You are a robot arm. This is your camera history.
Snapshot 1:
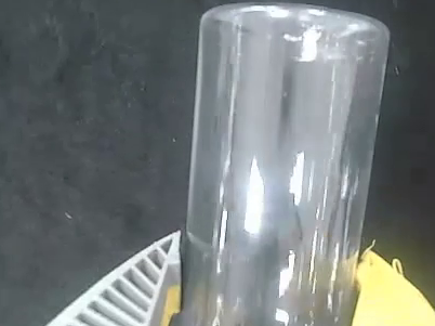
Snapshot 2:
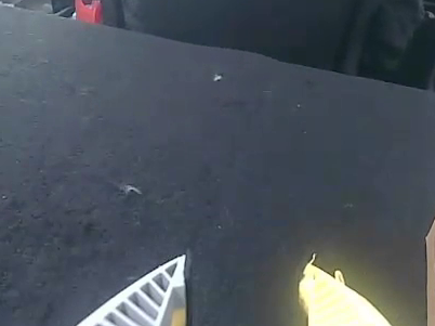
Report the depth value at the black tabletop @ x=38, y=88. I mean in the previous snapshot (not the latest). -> 0.185 m
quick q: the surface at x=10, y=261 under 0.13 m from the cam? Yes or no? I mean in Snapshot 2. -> no
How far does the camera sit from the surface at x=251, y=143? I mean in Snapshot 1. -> 0.106 m
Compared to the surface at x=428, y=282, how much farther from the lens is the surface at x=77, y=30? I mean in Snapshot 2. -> 0.221 m
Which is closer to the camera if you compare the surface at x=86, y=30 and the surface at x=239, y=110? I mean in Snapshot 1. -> the surface at x=239, y=110
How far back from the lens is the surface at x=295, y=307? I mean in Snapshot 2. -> 0.252 m
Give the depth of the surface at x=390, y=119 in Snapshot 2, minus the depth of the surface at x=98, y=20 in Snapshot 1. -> 0.220 m
